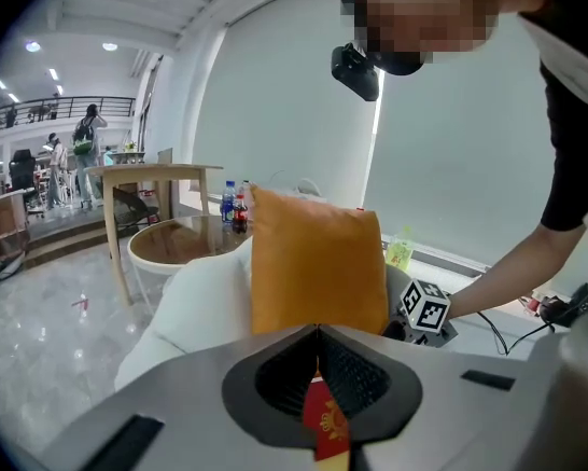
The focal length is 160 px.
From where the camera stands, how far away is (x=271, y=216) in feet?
1.090

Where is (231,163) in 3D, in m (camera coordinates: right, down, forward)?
(-0.525, -0.593, 1.273)

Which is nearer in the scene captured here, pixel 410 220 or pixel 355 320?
pixel 355 320

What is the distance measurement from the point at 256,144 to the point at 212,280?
3.565 ft

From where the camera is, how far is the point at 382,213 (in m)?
0.708

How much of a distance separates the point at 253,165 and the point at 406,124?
990 mm

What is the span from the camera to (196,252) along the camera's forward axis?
512mm

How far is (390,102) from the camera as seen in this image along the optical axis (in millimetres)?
566

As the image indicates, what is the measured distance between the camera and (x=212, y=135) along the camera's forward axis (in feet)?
4.382

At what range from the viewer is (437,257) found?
0.608 m

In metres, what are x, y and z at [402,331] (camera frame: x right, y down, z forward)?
(0.241, 0.218, 0.285)

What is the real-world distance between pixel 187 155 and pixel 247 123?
0.813m

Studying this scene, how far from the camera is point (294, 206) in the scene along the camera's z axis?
0.349 meters

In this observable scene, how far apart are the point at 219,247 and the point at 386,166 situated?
0.776 m

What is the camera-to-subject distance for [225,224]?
74.0cm

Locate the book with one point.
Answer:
[323,424]

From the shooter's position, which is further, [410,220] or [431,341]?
[410,220]
